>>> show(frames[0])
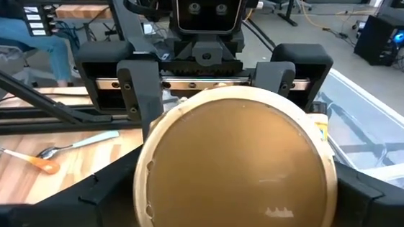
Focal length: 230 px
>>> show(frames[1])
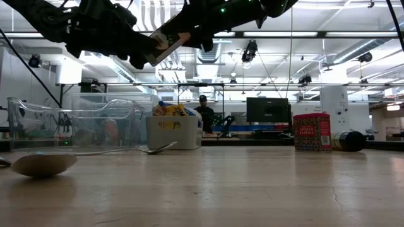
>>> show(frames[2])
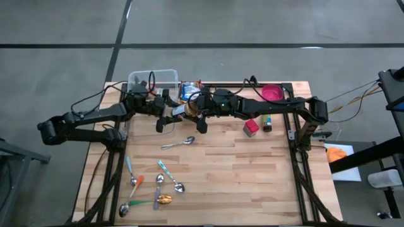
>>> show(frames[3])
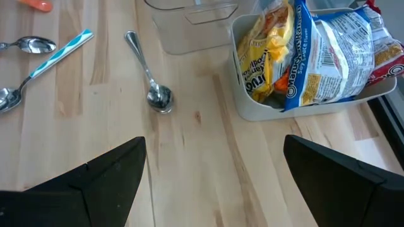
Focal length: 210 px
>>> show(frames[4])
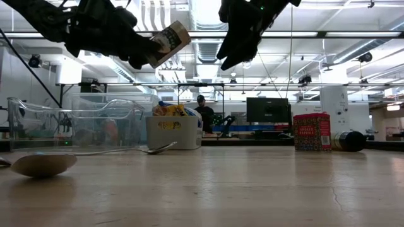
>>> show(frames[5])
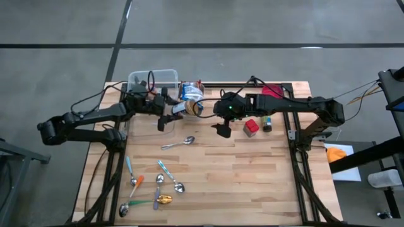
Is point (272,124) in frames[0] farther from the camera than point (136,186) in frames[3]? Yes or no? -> no
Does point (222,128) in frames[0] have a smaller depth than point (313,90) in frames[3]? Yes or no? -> yes
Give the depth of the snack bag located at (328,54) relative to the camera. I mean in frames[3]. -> 224 mm
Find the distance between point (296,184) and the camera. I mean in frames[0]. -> 67 mm
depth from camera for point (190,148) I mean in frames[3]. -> 298 mm
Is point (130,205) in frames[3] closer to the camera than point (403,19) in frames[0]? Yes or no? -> yes
